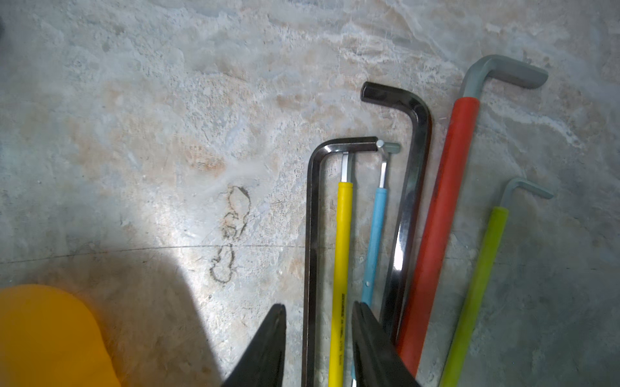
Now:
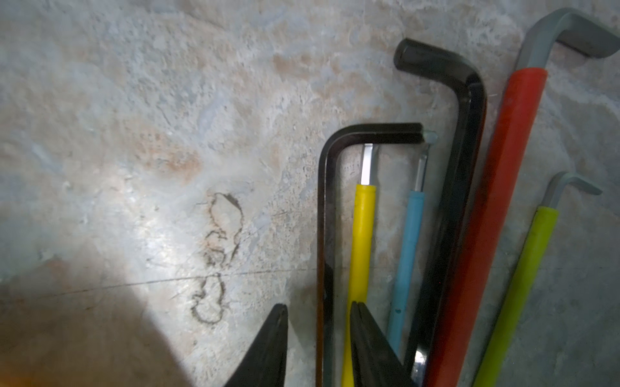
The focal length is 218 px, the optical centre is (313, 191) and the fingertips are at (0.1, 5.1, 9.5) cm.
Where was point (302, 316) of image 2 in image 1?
[289, 284]
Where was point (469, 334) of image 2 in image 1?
[429, 311]
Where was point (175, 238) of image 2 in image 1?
[204, 216]
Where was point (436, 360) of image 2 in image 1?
[402, 334]
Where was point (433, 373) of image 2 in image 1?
[400, 346]
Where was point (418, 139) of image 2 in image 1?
[378, 149]
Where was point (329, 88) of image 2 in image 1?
[314, 116]
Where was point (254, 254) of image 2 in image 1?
[256, 232]
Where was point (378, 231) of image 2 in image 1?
[353, 220]
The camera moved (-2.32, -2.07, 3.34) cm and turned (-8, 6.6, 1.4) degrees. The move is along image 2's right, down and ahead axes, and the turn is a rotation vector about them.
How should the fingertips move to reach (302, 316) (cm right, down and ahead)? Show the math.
Same point in image 1: (289, 284)
Lens distortion: small
Corrected for the turn = (289, 284) rotated by (8, -6.6, -1.4) degrees = (267, 252)
Disparity in y = 252 - 316 = -64 px
Pixels from centre = 252 - 191 = 61 px
Depth = (focal length × move down - pixels from centre × move ahead) / disparity = (218 × (-2.07) - 61 × 3.34) / (-64) = (-451.26 - 203.74) / (-64) = -655 / (-64) = 10.2 cm
Right of the camera ≈ -0.5 cm
Down from the camera ≈ 5.5 cm
From the fingertips = (right, down, depth) - fingertips = (-0.5, 5.5, 10.2) - (0.1, 5.1, 9.5) = (-0.6, 0.4, 0.7) cm
Is that point where the fingertips would close? yes
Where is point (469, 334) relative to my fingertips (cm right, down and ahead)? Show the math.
Same point in image 1: (429, 311)
Lens distortion: small
Corrected for the turn = (429, 311) rotated by (8, -6.6, -1.4) degrees = (395, 267)
Disparity in x = 395 - 469 = -74 px
Pixels from centre = 395 - 313 = 82 px
Depth = (focal length × move right - pixels from centre × move ahead) / disparity = (218 × (-2.32) - 82 × 3.34) / (-74) = (-505.76 - 273.88) / (-74) = -779.64 / (-74) = 10.5 cm
Right of the camera ≈ 7.5 cm
Down from the camera ≈ 6.5 cm
From the fingertips = (right, down, depth) - fingertips = (7.5, 6.5, 10.5) - (0.1, 5.1, 9.5) = (7.4, 1.4, 1.0) cm
Is that point where the fingertips would close? no
